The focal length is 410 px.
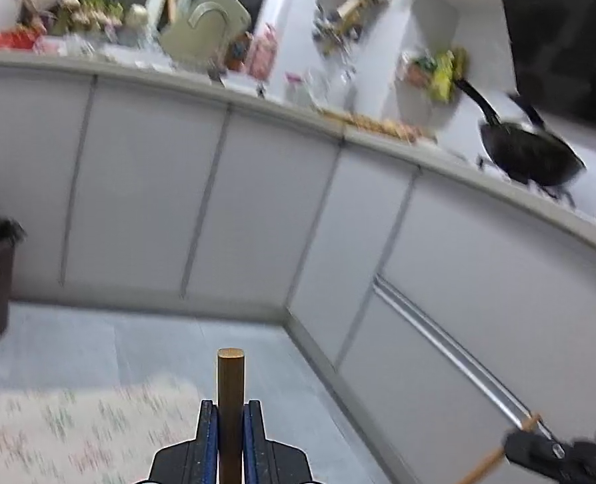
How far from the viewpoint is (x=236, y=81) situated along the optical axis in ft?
5.489

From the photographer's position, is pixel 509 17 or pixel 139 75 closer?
pixel 139 75

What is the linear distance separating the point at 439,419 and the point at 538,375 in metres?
0.280

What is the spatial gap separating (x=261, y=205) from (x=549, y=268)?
2.987 feet

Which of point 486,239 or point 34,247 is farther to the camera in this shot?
point 34,247

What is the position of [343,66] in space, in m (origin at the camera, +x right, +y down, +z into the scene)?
(0.233, -0.833, 1.815)

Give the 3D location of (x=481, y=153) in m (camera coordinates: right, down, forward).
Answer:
(0.749, -0.379, 1.533)

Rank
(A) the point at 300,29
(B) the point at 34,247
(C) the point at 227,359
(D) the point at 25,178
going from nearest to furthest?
(C) the point at 227,359 < (D) the point at 25,178 < (B) the point at 34,247 < (A) the point at 300,29

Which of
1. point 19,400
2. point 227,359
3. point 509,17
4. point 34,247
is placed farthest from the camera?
point 509,17

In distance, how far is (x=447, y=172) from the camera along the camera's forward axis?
0.960 metres

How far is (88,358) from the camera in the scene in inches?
39.33

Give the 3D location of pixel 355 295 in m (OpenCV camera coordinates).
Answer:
(0.174, 0.156, 1.219)

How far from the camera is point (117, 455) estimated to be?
1.462 feet

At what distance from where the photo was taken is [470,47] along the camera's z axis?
5.257 ft

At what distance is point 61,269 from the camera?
113.2 centimetres

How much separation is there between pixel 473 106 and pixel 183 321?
145.8 centimetres

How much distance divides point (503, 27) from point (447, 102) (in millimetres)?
464

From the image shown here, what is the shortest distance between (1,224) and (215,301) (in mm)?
773

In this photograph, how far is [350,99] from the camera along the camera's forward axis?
5.969 feet

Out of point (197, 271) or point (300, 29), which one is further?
point (300, 29)

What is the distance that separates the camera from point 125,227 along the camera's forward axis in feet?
3.874

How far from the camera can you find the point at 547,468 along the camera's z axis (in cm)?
17.5

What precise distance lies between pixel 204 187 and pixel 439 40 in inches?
51.12
